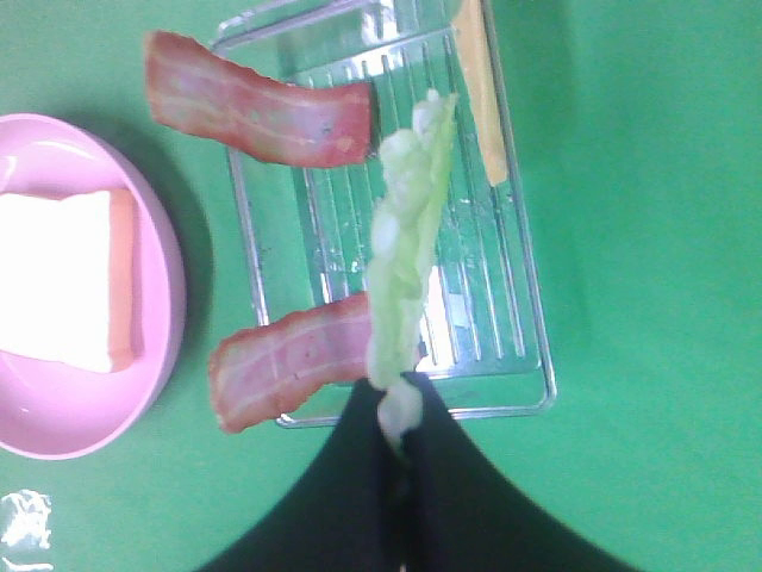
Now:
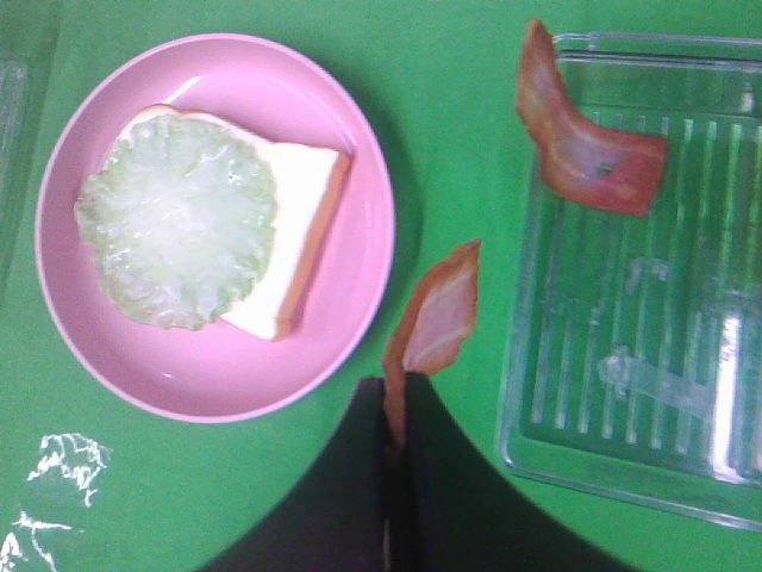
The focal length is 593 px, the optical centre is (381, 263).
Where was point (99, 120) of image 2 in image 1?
out of view
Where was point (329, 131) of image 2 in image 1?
[111, 173]
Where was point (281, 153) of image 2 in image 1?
[67, 206]
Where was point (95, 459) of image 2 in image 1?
[41, 507]
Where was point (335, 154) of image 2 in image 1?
[107, 193]
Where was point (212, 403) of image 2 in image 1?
[88, 437]
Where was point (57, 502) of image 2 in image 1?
[27, 548]
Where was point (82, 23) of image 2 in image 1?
out of view
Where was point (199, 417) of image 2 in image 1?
[75, 453]
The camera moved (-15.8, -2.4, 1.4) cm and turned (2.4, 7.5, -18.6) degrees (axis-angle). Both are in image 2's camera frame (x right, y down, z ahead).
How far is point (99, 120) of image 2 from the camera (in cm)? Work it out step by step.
Same point in image 1: out of view, so can't triangulate
Depth: about 34.8 cm
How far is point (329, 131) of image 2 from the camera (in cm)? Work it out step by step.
Same point in image 1: (111, 173)
Lens distortion: small
Corrected for the turn = (111, 173) rotated by (-2.4, -7.5, 18.6) degrees = (58, 94)
Parallax in x = 58 - 329 = -271 px
Pixels from centre = 58 - 381 = -323 px
Depth = (focal length * move right - pixels from centre * move ahead) / parallax = (593 * (-15.8) - (-323) * 1.4) / (-271) = (-9369.4 - (-452.2)) / (-271) = -8917.2 / (-271) = 32.9 cm
